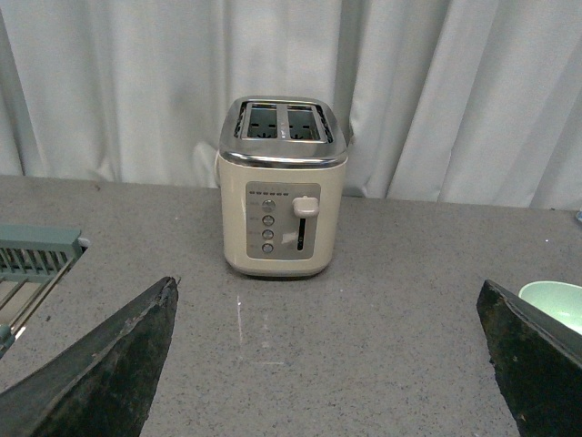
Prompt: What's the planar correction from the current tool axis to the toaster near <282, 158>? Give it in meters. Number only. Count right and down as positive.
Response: -0.018, 0.067

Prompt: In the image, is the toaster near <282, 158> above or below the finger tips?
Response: above

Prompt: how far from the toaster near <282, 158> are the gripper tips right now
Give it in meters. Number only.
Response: 0.300

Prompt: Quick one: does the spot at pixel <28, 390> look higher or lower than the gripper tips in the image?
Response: lower

